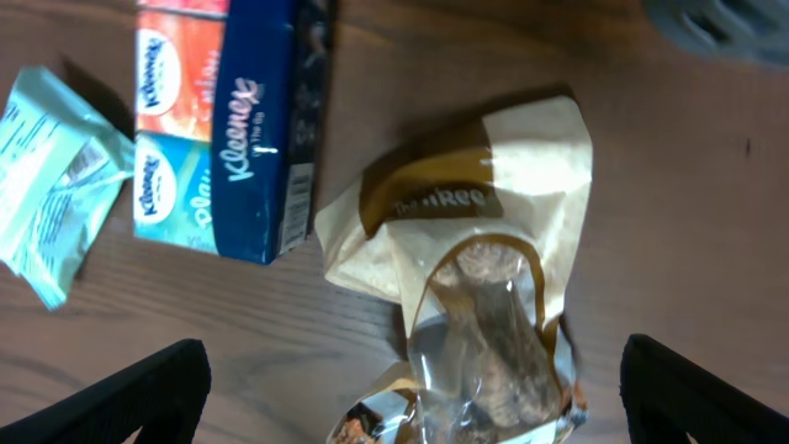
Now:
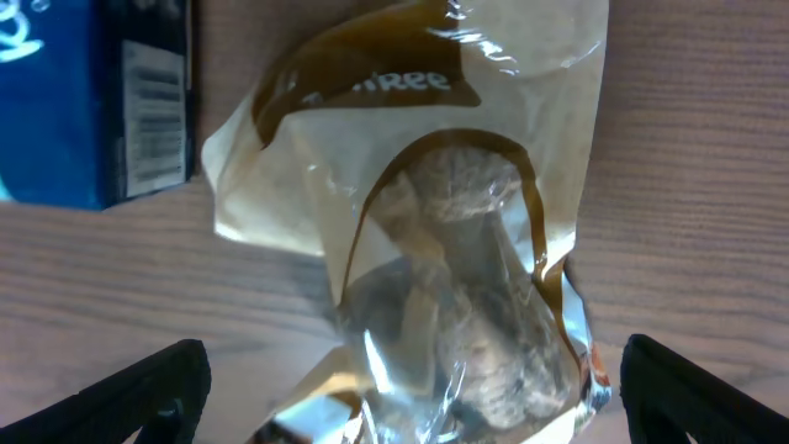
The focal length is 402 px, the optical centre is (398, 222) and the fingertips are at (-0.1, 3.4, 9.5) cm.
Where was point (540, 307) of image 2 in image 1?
[538, 349]
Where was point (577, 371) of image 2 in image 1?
[559, 396]
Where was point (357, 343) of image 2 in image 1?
[417, 362]
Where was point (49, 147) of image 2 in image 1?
[246, 228]
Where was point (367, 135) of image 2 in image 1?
[432, 236]
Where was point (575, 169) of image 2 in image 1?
[567, 257]
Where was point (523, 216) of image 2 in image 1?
[530, 285]
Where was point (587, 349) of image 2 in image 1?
[570, 382]
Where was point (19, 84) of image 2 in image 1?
[236, 193]
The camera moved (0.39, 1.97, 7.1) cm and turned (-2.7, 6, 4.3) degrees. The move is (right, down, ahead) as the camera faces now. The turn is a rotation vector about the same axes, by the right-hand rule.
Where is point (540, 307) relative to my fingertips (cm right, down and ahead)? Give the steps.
Match in image 1: (538, 349)
Lens distortion: small
With the camera's turn undone = (538, 349) rotated by (2.7, -6, -4.3) degrees = (499, 316)
Disparity in x = 499 - 540 = -41 px
Pixels from centre = 499 - 398 = 101 px
Depth = (focal length * move right - pixels from centre * move ahead) / disparity = (402 * 0.39 - 101 * 7.1) / (-41) = (156.78 - 717.1) / (-41) = -560.32 / (-41) = 13.7 cm
Right of the camera = (x - centre x) * depth / focal length = (540 - 398) * 13.7 / 402 = 4.8 cm
Down from the camera = (y - centre y) * depth / focal length = (307 - 222) * 13.7 / 402 = 2.9 cm
Offset = (right, down, depth) - fingertips = (4.8, 2.9, 13.7) - (-0.1, 3.4, 9.5) = (4.9, -0.5, 4.2) cm
Is that point where the fingertips would close? no
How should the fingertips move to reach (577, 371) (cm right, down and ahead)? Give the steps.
Match in image 1: (559, 396)
Lens distortion: small
With the camera's turn undone = (559, 396) rotated by (2.7, -6, -4.3) degrees = (521, 358)
Disparity in x = 521 - 577 = -56 px
Pixels from centre = 521 - 398 = 123 px
Depth = (focal length * move right - pixels from centre * move ahead) / disparity = (402 * 0.39 - 123 * 7.1) / (-56) = (156.78 - 873.3) / (-56) = -716.52 / (-56) = 12.8 cm
Right of the camera = (x - centre x) * depth / focal length = (577 - 398) * 12.8 / 402 = 5.7 cm
Down from the camera = (y - centre y) * depth / focal length = (371 - 222) * 12.8 / 402 = 4.7 cm
Offset = (right, down, depth) - fingertips = (5.7, 4.7, 12.8) - (-0.1, 3.4, 9.5) = (5.8, 1.3, 3.3) cm
Is that point where the fingertips would close? no
